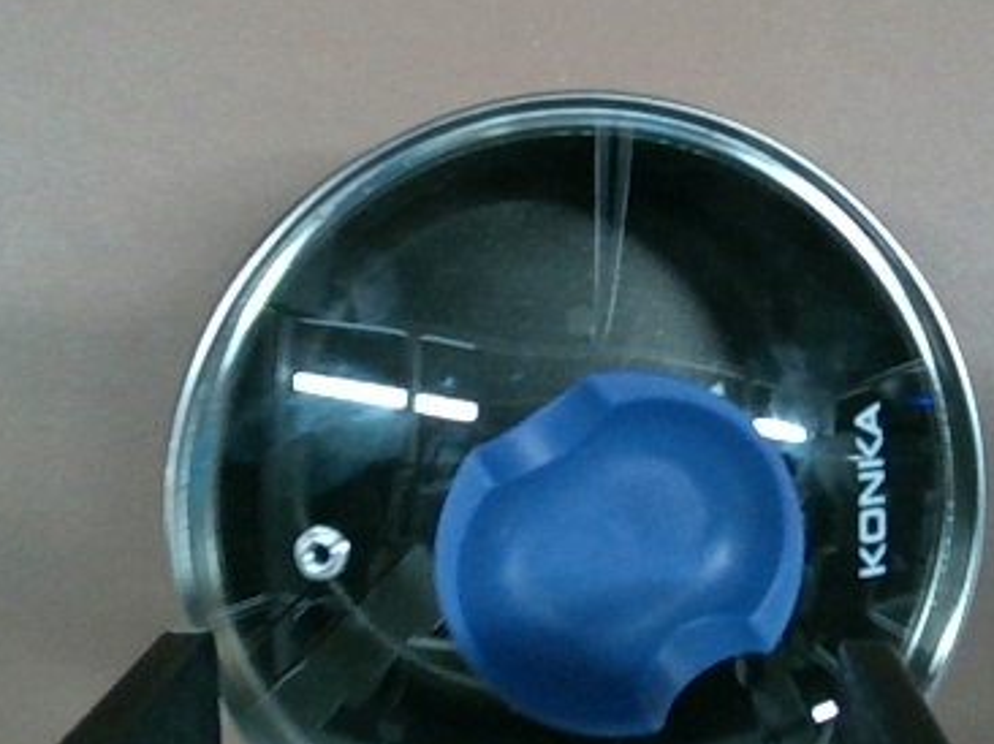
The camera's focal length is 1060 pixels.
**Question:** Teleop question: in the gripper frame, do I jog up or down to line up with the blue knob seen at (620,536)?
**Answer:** up

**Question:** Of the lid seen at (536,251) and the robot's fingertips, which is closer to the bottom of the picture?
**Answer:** the robot's fingertips

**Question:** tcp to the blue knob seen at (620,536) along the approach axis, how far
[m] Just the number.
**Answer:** 0.013

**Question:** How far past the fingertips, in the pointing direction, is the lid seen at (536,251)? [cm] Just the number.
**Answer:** 11.7

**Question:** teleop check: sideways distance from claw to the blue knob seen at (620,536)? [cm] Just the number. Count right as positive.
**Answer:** 1.5

